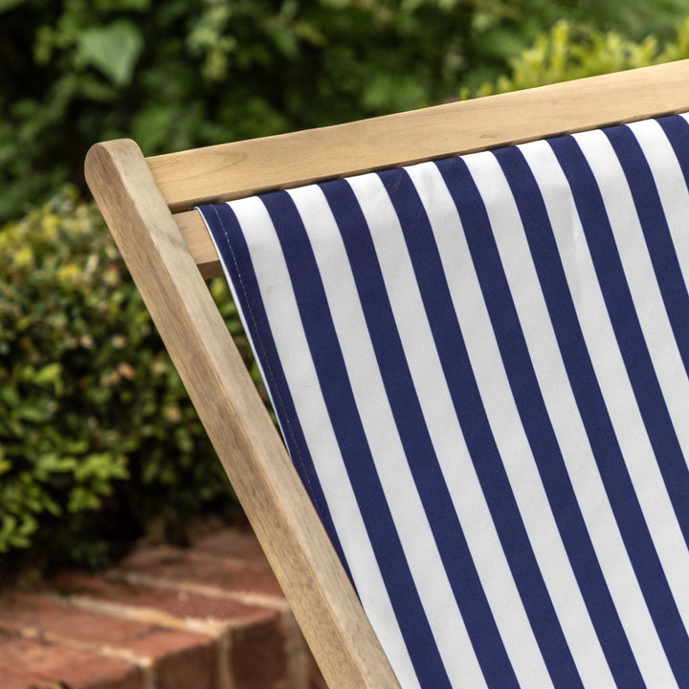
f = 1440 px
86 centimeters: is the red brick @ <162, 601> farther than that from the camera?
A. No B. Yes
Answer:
B. Yes
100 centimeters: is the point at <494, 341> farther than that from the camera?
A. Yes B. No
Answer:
B. No
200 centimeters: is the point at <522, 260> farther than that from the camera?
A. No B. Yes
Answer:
A. No
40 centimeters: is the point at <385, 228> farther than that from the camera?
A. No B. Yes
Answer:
B. Yes
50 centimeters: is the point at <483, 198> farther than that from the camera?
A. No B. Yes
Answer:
B. Yes
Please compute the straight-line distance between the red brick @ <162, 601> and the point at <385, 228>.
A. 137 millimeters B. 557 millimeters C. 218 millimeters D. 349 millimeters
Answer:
B. 557 millimeters
